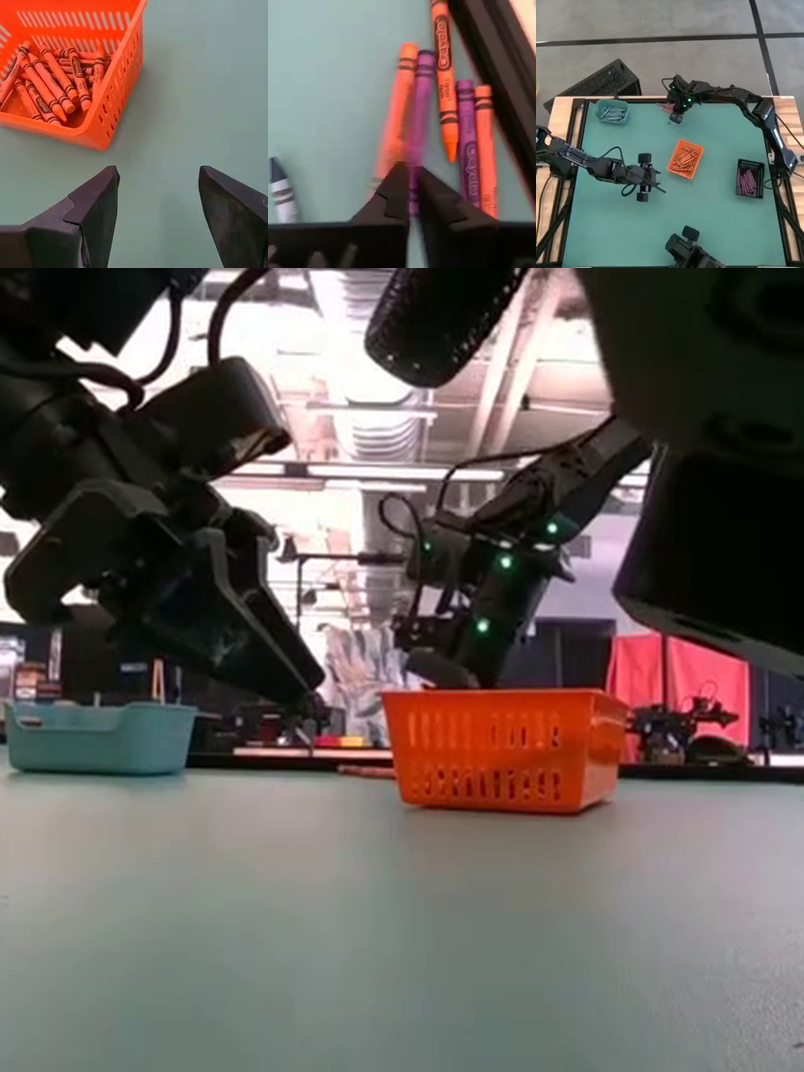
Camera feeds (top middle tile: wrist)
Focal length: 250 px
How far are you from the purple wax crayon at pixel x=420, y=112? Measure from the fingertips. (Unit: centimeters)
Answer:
2.9 cm
